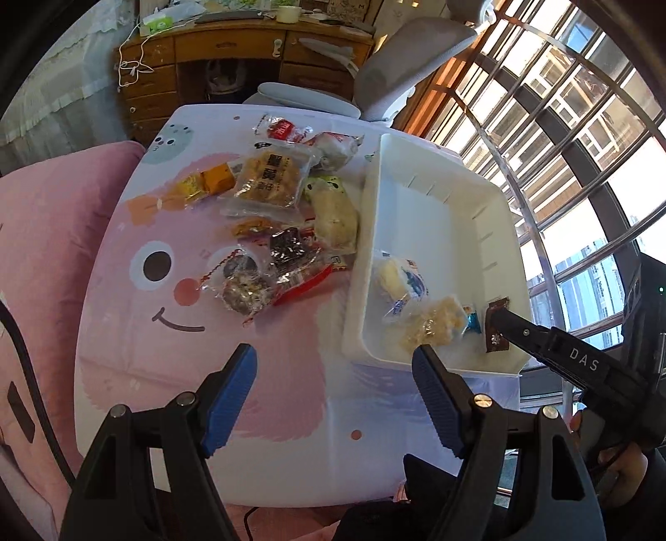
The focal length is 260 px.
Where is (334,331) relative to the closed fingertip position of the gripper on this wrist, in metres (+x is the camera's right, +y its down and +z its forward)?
(0.005, 0.023, 0.161)

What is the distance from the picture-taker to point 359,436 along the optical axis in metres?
0.25

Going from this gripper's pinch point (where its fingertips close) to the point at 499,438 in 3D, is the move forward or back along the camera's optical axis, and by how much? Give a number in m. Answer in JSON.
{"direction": "back", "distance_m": 0.076}

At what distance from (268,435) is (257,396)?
46mm

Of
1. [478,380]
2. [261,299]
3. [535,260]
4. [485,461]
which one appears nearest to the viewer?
[485,461]

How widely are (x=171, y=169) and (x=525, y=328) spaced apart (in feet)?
1.59

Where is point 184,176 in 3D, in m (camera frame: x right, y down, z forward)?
(-0.225, -0.162, 0.323)

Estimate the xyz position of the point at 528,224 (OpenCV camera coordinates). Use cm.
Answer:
(42.5, -12.4, 42.1)

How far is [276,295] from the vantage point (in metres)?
0.27

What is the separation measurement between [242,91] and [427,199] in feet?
4.52

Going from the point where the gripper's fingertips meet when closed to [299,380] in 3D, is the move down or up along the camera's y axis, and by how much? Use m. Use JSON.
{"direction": "down", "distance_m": 0.073}

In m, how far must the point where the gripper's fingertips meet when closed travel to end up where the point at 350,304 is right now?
0.15

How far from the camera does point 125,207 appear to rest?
282mm

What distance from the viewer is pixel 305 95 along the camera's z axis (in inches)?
17.51

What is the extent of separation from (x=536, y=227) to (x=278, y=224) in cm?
50.7

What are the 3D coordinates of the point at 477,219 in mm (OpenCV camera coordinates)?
(278, -118, 418)

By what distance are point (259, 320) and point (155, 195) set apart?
25.3cm

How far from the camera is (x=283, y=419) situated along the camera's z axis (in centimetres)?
24.2

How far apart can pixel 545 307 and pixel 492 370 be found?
23.2cm

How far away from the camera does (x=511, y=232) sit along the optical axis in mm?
327

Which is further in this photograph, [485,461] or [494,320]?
[494,320]

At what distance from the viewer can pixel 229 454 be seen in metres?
0.21

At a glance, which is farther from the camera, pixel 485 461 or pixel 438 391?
pixel 438 391

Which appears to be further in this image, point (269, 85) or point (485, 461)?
point (269, 85)

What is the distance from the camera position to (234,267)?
27.2 centimetres

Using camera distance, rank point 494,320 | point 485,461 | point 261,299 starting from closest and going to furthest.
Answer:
point 485,461 → point 494,320 → point 261,299

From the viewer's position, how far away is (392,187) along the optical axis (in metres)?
0.40
